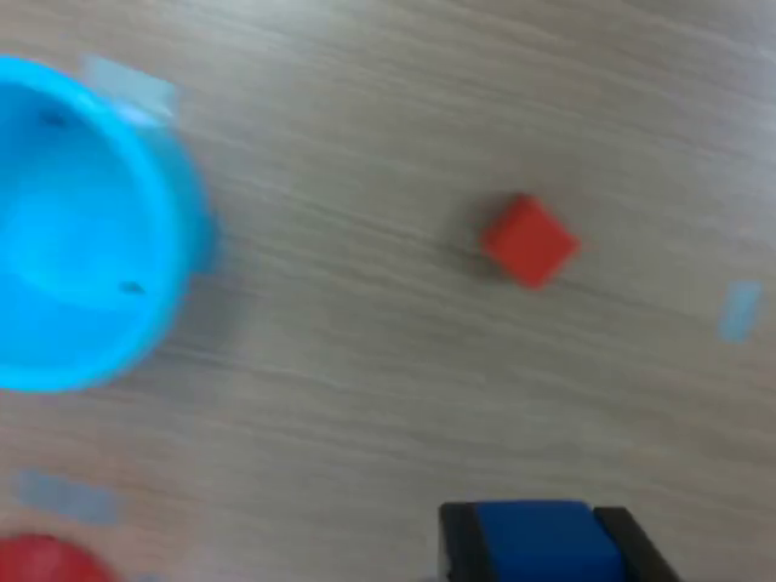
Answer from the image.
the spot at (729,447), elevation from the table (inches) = 0.0
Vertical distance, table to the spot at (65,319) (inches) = 1.1
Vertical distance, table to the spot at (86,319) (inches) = 1.0
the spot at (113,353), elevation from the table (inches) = 3.1
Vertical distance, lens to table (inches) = 11.6
